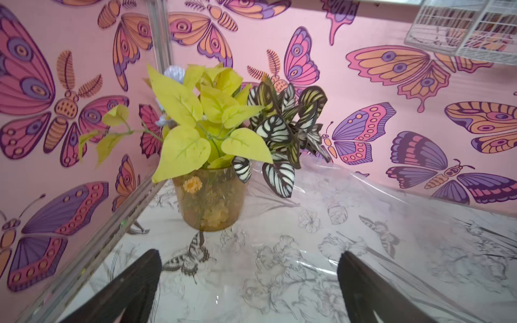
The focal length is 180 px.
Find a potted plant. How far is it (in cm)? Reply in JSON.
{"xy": [210, 201], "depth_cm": 31.8}
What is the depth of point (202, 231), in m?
0.367
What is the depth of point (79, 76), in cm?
31.2
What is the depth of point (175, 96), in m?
0.196
